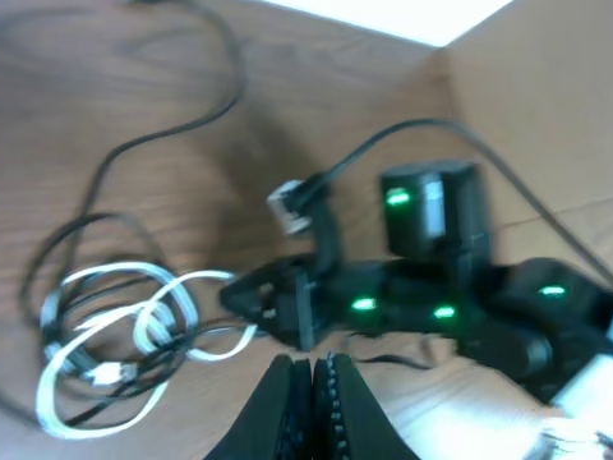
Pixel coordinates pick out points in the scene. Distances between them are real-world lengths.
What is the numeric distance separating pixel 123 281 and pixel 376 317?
0.728 feet

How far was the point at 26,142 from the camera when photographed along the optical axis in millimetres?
344

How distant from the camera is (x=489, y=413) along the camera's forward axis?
0.674m

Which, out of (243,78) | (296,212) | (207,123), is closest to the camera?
(296,212)

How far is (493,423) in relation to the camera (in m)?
0.672

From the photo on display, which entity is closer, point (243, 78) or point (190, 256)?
point (190, 256)

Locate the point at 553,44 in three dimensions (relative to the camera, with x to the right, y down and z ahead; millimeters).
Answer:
(448, -337, 737)

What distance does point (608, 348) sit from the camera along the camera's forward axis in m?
0.212

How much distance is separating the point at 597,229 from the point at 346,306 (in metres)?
0.657

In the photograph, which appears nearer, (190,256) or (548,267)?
(548,267)

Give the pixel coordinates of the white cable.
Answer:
(109,375)

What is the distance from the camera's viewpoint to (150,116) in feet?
1.378

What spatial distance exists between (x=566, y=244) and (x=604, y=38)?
14.23 inches

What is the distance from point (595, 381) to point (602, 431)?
0.033 m

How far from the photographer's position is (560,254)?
2.587 feet

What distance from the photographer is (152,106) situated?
0.424m

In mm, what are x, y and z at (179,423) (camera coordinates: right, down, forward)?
(-112, 170, 365)

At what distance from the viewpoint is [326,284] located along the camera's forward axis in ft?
1.041
